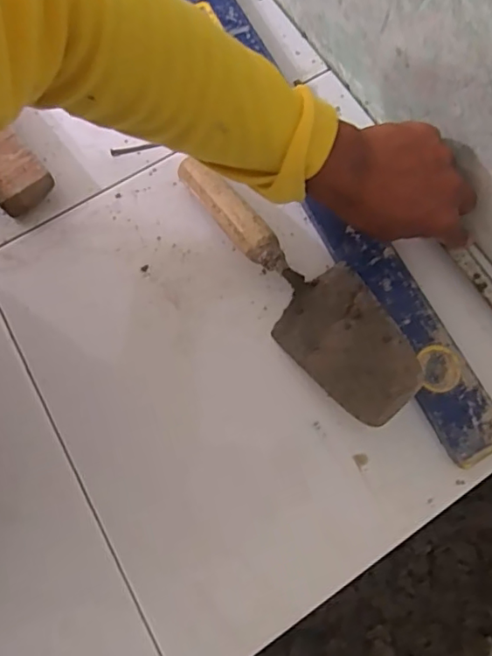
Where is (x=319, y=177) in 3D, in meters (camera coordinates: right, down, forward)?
(0.051, -0.104, 0.358)

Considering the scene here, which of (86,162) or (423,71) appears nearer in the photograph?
(423,71)

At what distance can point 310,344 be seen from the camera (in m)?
0.458

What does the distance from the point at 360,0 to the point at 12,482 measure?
0.497 metres

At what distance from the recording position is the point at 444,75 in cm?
38.5

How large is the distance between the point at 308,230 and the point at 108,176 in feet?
0.676

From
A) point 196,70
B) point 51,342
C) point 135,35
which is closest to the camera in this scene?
point 135,35

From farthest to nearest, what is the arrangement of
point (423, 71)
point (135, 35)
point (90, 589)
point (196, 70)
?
point (90, 589) → point (423, 71) → point (196, 70) → point (135, 35)

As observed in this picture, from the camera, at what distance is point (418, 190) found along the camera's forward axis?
1.224 ft

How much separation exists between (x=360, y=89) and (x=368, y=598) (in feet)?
1.530

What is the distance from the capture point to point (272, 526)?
45.9 centimetres

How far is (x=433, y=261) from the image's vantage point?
0.476 metres

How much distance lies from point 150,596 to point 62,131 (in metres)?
0.436

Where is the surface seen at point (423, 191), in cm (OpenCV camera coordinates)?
(12.9, -9.9, 37.4)

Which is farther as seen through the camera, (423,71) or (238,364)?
(238,364)

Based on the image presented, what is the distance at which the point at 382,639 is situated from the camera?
469mm

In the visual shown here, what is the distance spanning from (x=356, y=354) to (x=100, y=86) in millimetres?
270

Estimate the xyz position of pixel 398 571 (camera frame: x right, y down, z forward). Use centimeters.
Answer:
(12.8, 19.7, 47.4)

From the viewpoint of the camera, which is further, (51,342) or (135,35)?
(51,342)

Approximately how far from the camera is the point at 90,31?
0.851 feet

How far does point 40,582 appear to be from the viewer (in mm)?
460

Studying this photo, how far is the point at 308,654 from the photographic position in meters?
0.471

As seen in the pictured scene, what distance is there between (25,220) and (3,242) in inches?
1.13
